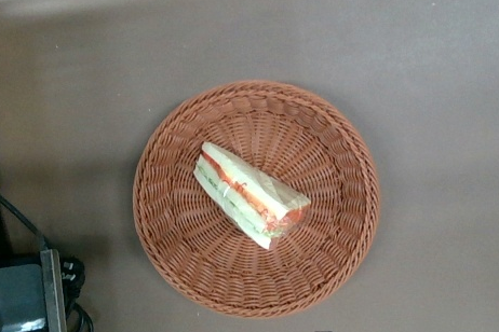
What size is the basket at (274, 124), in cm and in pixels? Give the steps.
Physical size ≈ 29.0 cm
Edges: (133, 199), (378, 199)
Apparent size = 378 − 133 = 245 px
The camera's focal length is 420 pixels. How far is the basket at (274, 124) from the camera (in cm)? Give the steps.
Distance from the camera = focal length × physical size / apparent size = 420 × 29.0 / 245 = 49.7 cm
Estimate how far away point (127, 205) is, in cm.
55.7
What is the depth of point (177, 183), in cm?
53.4
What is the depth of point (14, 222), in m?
0.566
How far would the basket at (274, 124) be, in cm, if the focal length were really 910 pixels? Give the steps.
Distance from the camera = focal length × physical size / apparent size = 910 × 29.0 / 245 = 107.7 cm
